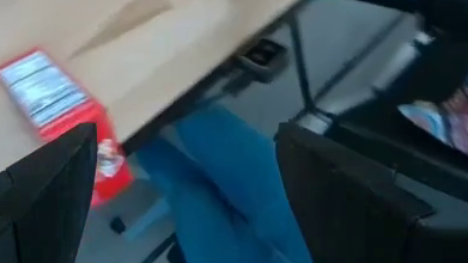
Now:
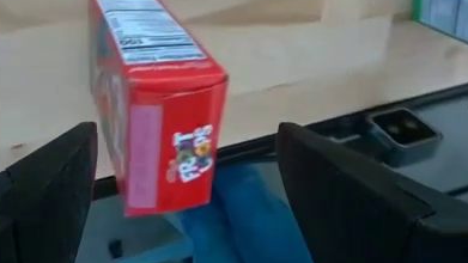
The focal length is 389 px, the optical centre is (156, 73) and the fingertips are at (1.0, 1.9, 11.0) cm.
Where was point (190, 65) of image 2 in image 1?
[79, 108]
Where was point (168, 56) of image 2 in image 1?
[64, 108]
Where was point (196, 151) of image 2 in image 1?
[107, 156]
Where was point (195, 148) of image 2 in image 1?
[105, 155]
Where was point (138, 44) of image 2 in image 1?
[42, 107]
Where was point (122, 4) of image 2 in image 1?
[20, 72]
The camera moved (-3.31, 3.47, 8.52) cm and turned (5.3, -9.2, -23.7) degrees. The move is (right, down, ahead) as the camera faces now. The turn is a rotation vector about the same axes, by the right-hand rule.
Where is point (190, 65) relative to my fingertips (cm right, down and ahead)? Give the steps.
Match in image 1: (79, 108)
Lens distortion: small
Without the rotation = (79, 108) rotated by (-5.3, 9.2, 23.7) degrees = (126, 122)
Shift in x = 126 - 190 = -64 px
Pixels from centre = 126 - 156 = -30 px
Depth = (focal length * move right - pixels from centre * move ahead) / shift = (389 * (-3.31) - (-30) * 8.52) / (-64) = (-1287.59 - (-255.6)) / (-64) = -1031.99 / (-64) = 16.1 cm
Right of the camera = (x - centre x) * depth / focal length = (190 - 156) * 16.1 / 389 = 1.4 cm
Down from the camera = (y - centre y) * depth / focal length = (65 - 73) * 16.1 / 389 = -0.3 cm
From the fingertips = (right, down, depth) - fingertips = (1.4, -0.3, 16.1) - (1.0, 1.9, 11.0) = (0.4, -2.2, 5.1) cm
If I closed now, would that point be between the fingertips? no
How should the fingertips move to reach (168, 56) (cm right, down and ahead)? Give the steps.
Match in image 1: (64, 108)
Lens distortion: small
Without the rotation = (64, 108) rotated by (-5.3, 9.2, 23.7) degrees = (113, 115)
Shift in y = 115 - 56 = 59 px
Pixels from centre = 115 - 73 = 42 px
Depth = (focal length * move down - pixels from centre * move ahead) / shift = (389 * 3.47 - 42 * 8.52) / 59 = (1349.83 - 357.84) / 59 = 991.99 / 59 = 16.8 cm
Right of the camera = (x - centre x) * depth / focal length = (168 - 156) * 16.8 / 389 = 0.5 cm
Down from the camera = (y - centre y) * depth / focal length = (56 - 73) * 16.8 / 389 = -0.7 cm
From the fingertips = (right, down, depth) - fingertips = (0.5, -0.7, 16.8) - (1.0, 1.9, 11.0) = (-0.5, -2.6, 5.8) cm
If I closed now, would that point be between the fingertips? no
